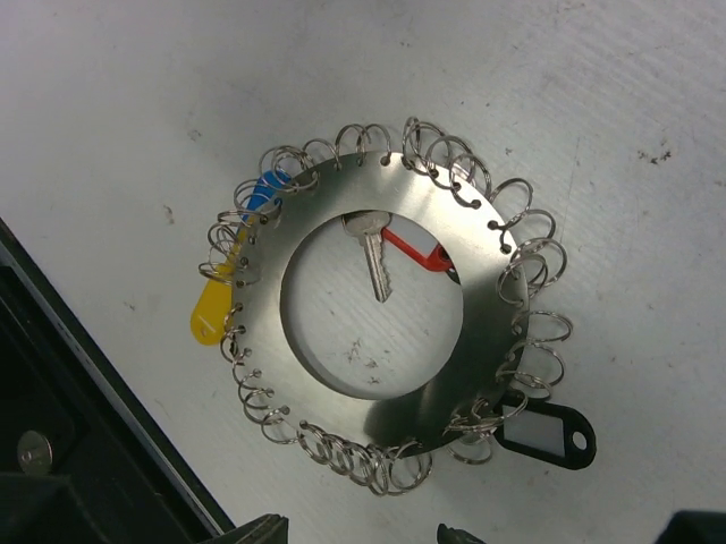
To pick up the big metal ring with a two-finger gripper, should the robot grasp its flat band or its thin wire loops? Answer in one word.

Band

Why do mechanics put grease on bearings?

Grease reduces friction and wear between the moving parts.

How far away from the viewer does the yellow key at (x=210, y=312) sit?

About 23.3 centimetres from the camera.

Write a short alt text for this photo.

A flat metal ring edged with small wire loops lies on a scuffed pale surface with a key and colourful plastic tags.

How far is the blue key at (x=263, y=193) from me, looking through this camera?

Close to 21.3 centimetres.

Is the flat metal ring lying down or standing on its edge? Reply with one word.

Lying

